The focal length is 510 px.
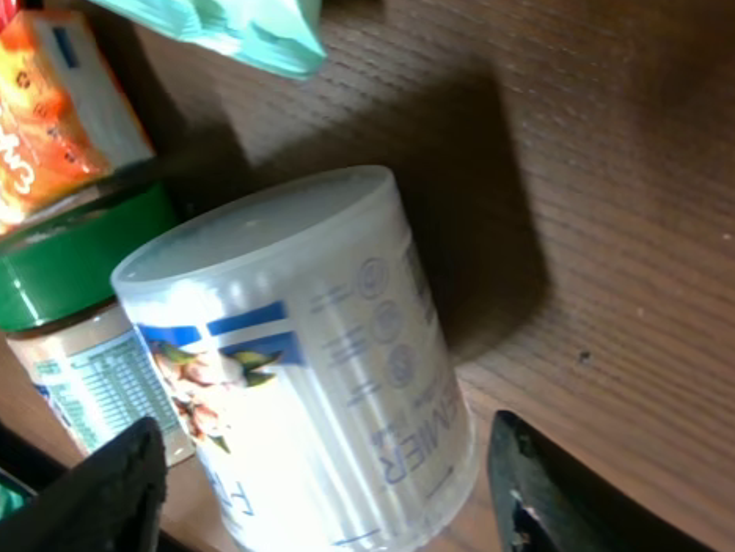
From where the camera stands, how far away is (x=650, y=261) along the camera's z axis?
0.466ft

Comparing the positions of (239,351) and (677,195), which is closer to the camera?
(239,351)

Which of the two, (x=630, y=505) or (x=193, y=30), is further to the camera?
(x=193, y=30)

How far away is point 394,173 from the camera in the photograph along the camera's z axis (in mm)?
152

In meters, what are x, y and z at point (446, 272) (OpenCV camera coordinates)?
(0.024, -0.001, 0.162)

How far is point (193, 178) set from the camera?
17.5 centimetres

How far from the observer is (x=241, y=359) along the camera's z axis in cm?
9.8

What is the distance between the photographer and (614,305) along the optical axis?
0.151 metres

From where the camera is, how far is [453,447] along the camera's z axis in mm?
122

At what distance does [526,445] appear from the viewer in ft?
0.266

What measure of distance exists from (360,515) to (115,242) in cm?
9.8

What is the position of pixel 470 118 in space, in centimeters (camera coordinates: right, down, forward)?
(2.7, -4.2, 13.8)

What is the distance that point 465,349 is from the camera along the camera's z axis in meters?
0.173

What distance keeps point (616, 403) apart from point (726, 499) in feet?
0.151

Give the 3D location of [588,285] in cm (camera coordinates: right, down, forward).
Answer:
(6.2, 0.3, 15.0)

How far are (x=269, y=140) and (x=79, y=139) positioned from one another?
58mm

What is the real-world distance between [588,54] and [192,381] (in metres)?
0.117

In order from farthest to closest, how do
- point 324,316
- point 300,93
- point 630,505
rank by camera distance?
point 300,93 > point 324,316 > point 630,505

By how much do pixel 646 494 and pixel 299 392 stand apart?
0.140 meters

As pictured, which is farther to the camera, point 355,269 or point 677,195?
point 677,195

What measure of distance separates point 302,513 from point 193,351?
4.5 cm

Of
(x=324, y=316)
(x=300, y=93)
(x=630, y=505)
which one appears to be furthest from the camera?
(x=300, y=93)

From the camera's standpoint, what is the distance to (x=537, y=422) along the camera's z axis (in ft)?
0.584
